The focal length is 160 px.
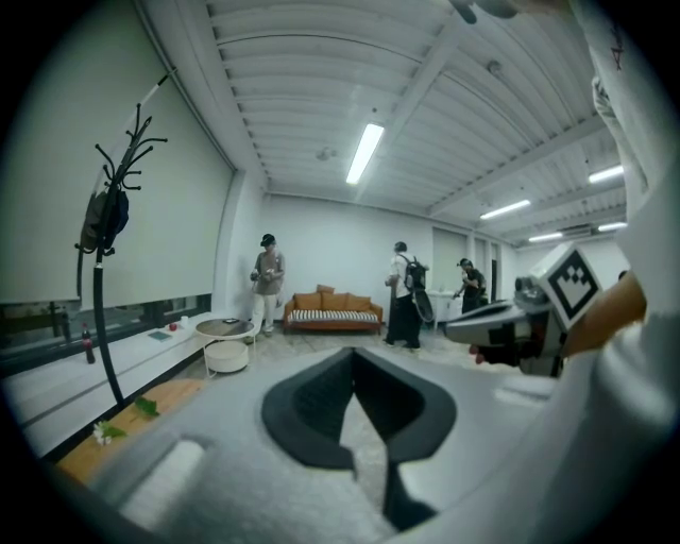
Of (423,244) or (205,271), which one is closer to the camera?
(205,271)

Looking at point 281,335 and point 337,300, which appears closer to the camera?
point 281,335

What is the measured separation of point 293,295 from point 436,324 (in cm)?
303.1

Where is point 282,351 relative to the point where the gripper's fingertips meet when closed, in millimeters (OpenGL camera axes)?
(-875, -1058, -1751)

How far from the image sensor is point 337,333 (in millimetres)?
2770

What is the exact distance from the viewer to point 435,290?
143.99 inches

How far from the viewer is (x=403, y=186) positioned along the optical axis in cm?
289.6

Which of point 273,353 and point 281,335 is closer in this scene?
point 273,353

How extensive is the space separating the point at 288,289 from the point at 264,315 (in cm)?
84.4

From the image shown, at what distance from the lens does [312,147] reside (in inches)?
79.29

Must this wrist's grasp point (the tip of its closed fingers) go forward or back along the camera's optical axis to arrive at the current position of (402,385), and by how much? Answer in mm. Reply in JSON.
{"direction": "back", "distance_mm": 46}

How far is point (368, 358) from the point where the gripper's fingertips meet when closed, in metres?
0.022

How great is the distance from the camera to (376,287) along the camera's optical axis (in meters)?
3.395

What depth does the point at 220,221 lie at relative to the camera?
1924 mm

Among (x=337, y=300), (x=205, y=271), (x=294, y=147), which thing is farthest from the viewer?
(x=337, y=300)

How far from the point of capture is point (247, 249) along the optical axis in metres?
2.512

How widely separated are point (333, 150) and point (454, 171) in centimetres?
199.7

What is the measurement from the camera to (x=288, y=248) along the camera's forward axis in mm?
3117

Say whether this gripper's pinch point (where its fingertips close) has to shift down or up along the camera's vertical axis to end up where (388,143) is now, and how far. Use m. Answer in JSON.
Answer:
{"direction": "up", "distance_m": 1.587}

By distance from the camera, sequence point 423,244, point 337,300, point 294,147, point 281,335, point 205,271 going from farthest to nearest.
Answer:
point 423,244
point 337,300
point 281,335
point 294,147
point 205,271

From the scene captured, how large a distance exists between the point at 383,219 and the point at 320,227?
143.2cm

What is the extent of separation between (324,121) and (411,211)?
273.1cm

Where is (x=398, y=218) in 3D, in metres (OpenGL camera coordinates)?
(1.198, 1.143, -3.626)

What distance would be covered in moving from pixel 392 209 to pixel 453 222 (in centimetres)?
185.2

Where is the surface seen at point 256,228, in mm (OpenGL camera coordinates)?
(-1814, 741, -2865)

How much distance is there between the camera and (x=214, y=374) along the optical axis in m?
1.066

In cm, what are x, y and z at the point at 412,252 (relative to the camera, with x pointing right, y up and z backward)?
(151.8, 33.2, -362.6)
